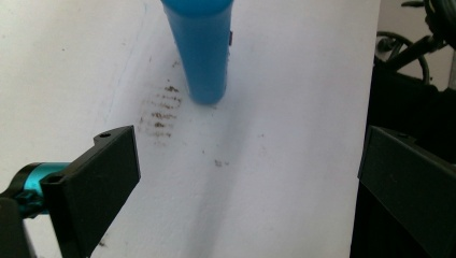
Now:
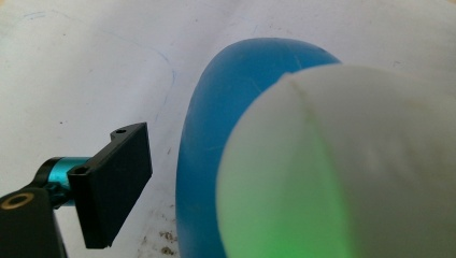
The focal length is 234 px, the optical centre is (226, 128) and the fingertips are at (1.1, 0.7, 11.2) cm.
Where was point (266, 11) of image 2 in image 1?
out of view
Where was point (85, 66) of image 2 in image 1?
[74, 7]
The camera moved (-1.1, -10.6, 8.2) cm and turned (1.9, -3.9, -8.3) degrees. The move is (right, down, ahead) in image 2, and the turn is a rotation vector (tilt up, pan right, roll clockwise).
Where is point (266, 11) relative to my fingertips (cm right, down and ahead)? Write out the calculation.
Same point in image 1: out of view, so can't triangulate
Estimated depth ≈ 25.2 cm
Right of the camera ≈ 4.3 cm
Down from the camera ≈ -12.8 cm
Offset = (right, down, depth) - fingertips = (4.3, -12.8, 25.2) - (1.1, 0.7, 11.2) = (3.2, -13.5, 14.0) cm
Is that point where the fingertips would close? no
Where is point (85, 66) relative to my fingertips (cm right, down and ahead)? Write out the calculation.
Same point in image 1: (74, 7)
Lens distortion: small
Corrected for the turn = (74, 7) rotated by (-1.9, 3.9, 8.3) degrees = (115, 3)
Shift in y = 3 - 66 = -63 px
Pixels from centre = 3 - 128 = -125 px
Depth = (focal length · move down - pixels from centre · move ahead) / shift = (234 · (-10.6) - (-125) · 8.2) / (-63) = (-2480.4 - (-1025)) / (-63) = -1455.4 / (-63) = 23.1 cm
Right of the camera ≈ -14.1 cm
Down from the camera ≈ -6.3 cm
Offset = (right, down, depth) - fingertips = (-14.1, -6.3, 23.1) - (1.1, 0.7, 11.2) = (-15.2, -7.0, 11.9) cm
Is that point where the fingertips would close? no
